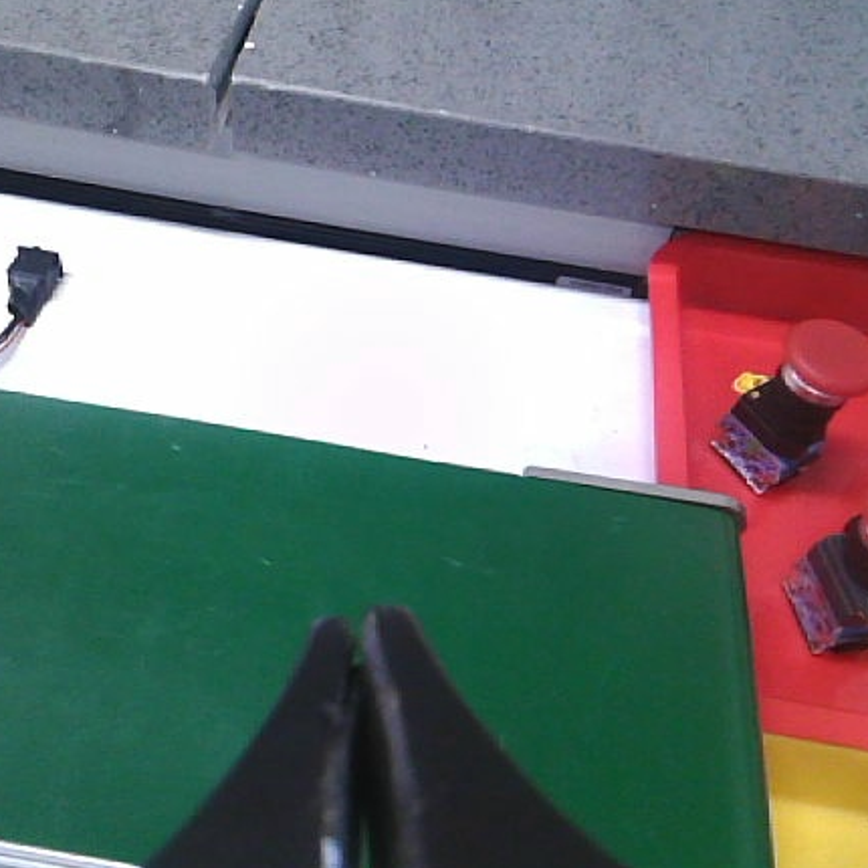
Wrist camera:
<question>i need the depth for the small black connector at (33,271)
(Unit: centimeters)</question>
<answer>48</answer>
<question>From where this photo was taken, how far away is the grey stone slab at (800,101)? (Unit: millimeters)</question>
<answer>465</answer>
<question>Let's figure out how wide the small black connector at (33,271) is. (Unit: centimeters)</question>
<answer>2</answer>
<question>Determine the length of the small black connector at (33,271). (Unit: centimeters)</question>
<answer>4</answer>
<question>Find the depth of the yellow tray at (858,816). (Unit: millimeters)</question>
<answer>355</answer>
